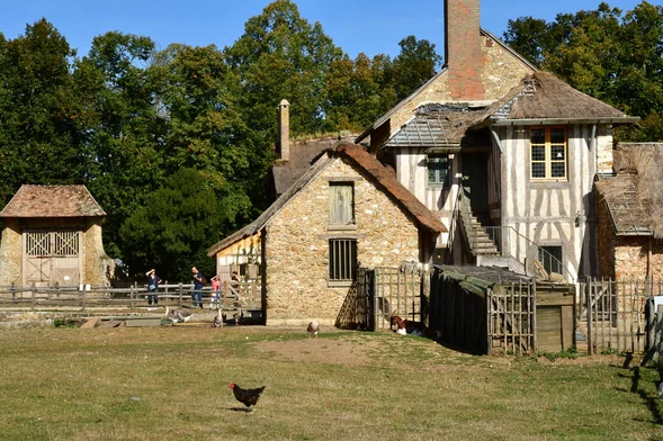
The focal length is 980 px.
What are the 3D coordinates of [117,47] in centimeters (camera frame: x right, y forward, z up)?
(-1246, 5705, 1007)

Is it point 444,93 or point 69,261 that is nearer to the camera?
point 444,93

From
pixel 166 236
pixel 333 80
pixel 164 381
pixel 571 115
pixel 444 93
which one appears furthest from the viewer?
pixel 333 80

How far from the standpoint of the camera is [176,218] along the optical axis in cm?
4721

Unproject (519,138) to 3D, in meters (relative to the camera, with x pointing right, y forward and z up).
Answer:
(6.12, 31.90, 2.66)

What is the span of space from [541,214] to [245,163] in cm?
2664

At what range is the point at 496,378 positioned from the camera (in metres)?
19.0

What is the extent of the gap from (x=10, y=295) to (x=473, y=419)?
108 ft

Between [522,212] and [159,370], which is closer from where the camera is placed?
[159,370]

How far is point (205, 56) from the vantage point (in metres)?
55.7

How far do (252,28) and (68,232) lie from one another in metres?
24.4

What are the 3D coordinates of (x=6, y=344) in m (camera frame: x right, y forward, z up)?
(-8.93, 26.87, -3.42)

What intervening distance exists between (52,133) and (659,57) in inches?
1346

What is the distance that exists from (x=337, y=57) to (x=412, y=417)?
190ft

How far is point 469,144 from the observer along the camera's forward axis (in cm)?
3345

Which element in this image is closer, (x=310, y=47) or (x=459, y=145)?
(x=459, y=145)

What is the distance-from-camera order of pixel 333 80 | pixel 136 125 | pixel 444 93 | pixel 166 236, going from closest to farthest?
pixel 444 93
pixel 166 236
pixel 136 125
pixel 333 80

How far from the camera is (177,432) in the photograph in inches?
523

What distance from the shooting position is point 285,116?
165 ft

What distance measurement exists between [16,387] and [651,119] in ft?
132

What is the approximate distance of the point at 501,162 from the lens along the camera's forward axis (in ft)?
105

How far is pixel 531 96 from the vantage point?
32579 mm

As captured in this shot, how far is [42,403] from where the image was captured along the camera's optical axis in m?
15.7
